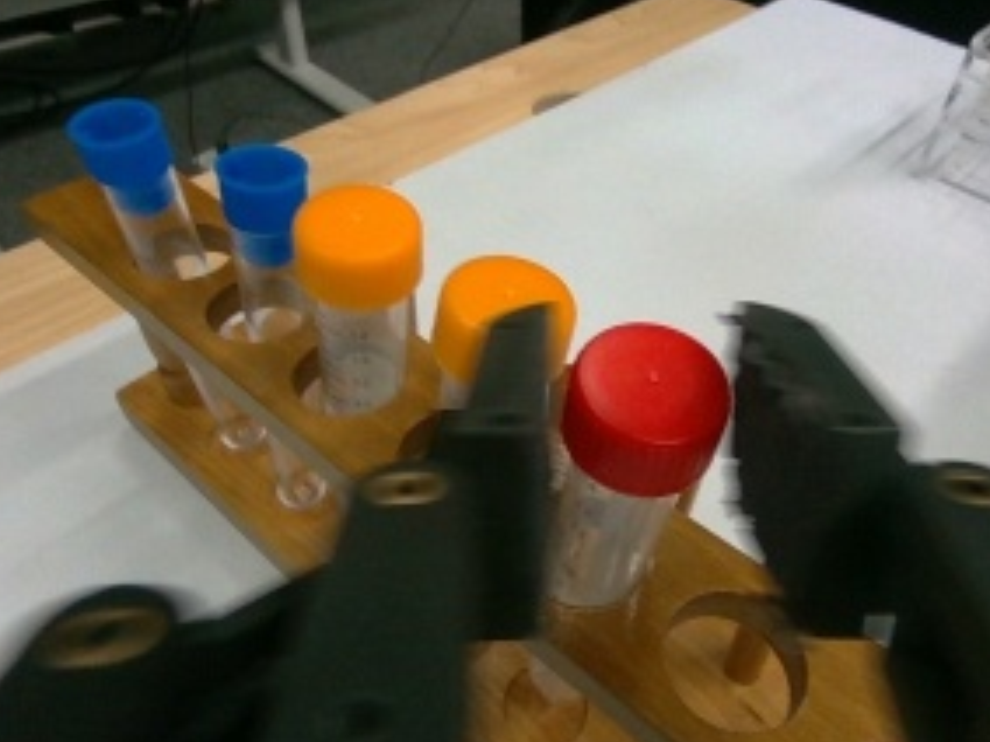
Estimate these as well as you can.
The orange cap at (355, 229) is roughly 2.0cm across.
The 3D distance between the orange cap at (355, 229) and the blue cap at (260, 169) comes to 3.3cm.
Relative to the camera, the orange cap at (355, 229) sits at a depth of 12.2cm.
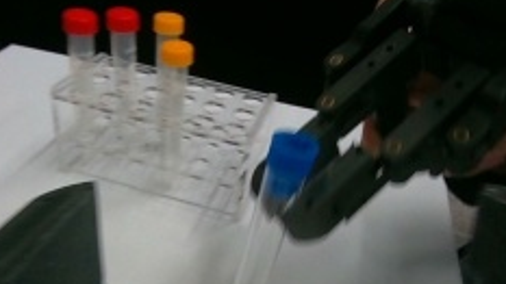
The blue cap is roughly 1.5cm across.
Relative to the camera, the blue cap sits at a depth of 16.0cm.
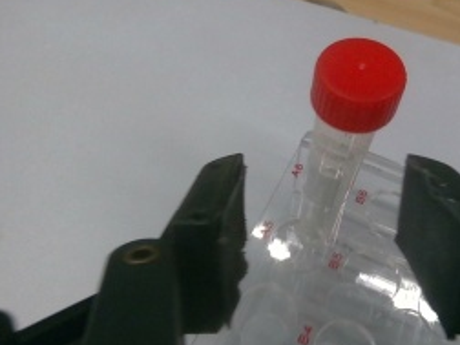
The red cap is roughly 1.9cm across.
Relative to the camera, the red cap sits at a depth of 8.7cm.
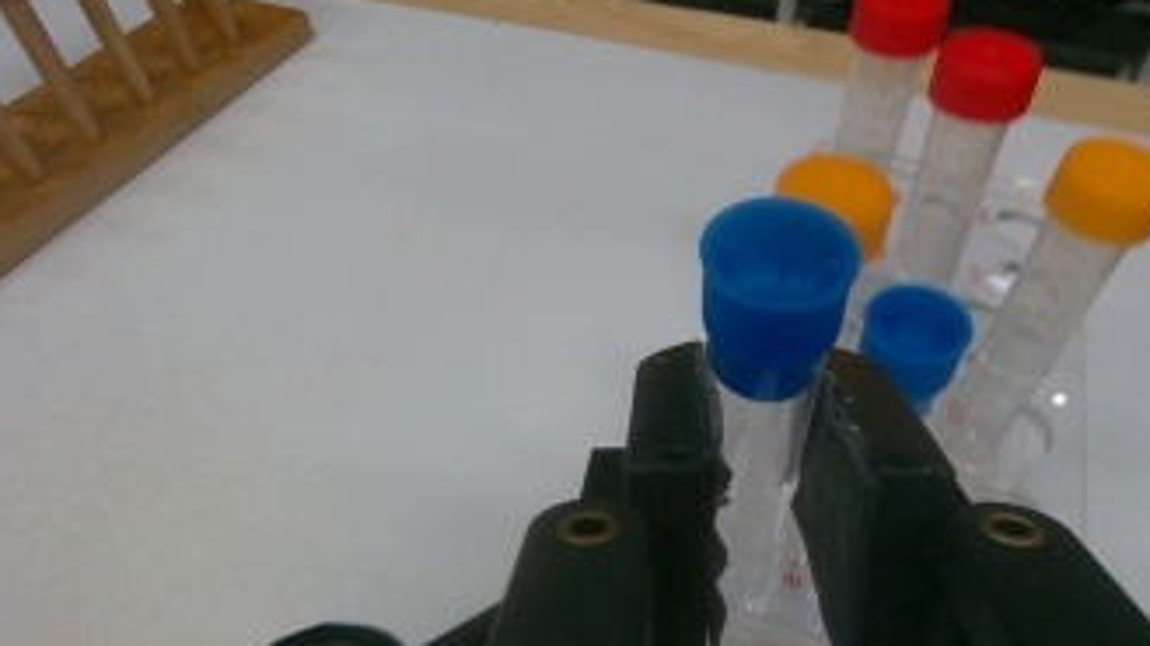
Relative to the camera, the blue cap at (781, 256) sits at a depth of 7.0cm.
